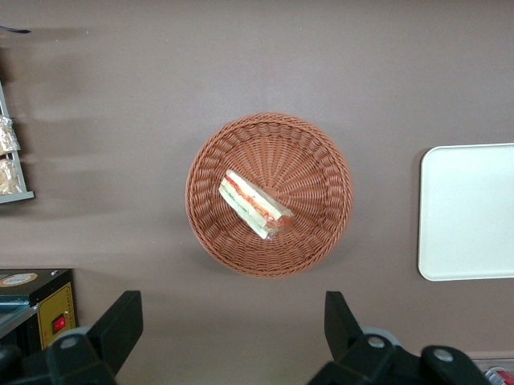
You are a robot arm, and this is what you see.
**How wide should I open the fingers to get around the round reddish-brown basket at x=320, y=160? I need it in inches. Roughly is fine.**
11in

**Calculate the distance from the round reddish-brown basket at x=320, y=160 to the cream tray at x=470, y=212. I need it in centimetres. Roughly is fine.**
31cm

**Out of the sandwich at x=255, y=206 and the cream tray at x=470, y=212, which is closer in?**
the sandwich

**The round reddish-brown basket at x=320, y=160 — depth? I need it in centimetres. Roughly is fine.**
57cm

